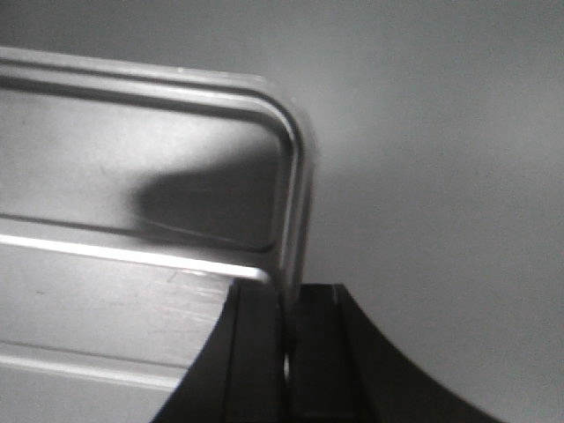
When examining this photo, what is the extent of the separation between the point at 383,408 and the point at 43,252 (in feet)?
0.408

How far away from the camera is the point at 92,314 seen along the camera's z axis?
15.6cm

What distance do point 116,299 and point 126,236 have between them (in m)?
0.029

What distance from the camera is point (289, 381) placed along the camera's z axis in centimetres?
8.7

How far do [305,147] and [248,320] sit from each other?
0.048 m

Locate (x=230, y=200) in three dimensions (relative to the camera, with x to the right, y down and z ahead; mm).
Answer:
(-15, 1, 128)

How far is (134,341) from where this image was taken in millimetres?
159

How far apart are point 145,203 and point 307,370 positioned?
0.072 metres

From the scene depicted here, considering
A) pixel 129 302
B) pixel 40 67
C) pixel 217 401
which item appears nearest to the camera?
pixel 217 401

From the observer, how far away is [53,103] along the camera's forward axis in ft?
0.416

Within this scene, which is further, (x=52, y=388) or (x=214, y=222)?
(x=52, y=388)

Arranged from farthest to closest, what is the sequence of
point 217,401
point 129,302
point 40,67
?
1. point 129,302
2. point 40,67
3. point 217,401

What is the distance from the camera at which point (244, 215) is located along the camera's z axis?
0.424ft

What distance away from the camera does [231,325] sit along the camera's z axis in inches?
3.92

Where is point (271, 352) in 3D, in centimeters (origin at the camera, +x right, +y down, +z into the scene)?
(-0.2, 3.1, 8.8)

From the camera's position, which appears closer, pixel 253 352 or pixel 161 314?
pixel 253 352

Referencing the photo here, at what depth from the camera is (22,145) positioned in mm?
132

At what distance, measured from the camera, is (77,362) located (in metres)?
0.165

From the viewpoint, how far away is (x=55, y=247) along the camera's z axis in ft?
0.461

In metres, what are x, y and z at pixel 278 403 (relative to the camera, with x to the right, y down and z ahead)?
(0.000, 0.036, 0.076)

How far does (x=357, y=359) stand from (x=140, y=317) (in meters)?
0.098

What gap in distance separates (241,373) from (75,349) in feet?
0.355
